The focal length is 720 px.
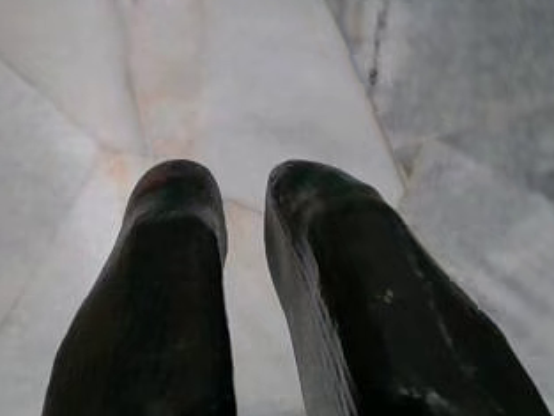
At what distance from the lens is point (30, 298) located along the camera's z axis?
2.356ft

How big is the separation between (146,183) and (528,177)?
78.0 centimetres

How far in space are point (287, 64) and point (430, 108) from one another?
16.9cm

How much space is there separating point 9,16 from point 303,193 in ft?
2.736

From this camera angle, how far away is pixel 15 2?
82.6cm

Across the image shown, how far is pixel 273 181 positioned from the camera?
0.329 feet

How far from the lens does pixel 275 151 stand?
0.800 metres

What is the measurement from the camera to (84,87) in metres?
0.800

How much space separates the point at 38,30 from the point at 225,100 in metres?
0.246

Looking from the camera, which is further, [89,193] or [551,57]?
[551,57]

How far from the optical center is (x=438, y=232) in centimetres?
78.9

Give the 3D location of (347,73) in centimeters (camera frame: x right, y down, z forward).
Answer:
(8.1, -15.7, 83.9)

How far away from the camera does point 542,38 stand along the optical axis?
884 mm

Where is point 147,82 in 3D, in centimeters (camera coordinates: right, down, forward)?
(-15.0, -14.6, 81.0)

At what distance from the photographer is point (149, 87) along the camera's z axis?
808mm

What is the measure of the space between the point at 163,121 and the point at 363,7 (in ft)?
0.932

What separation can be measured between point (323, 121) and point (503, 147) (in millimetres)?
199

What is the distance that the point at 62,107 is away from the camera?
790mm

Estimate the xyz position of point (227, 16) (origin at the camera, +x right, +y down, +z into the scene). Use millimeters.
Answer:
(-59, -231, 847)

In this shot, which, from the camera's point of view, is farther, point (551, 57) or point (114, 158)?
point (551, 57)
